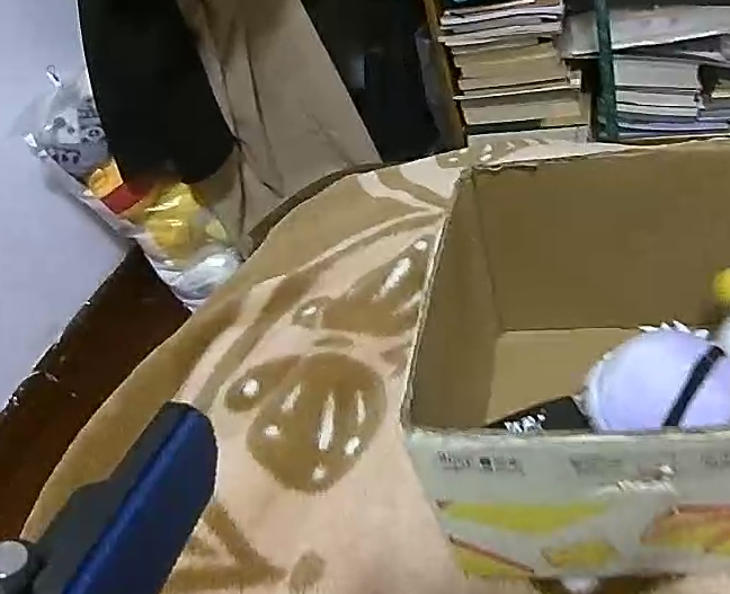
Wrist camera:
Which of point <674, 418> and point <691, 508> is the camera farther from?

point <674, 418>

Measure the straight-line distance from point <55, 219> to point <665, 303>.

around 106.6 cm

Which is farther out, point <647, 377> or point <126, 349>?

point <126, 349>

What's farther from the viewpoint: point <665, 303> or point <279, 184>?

point <279, 184>

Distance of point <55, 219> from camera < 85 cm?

nope

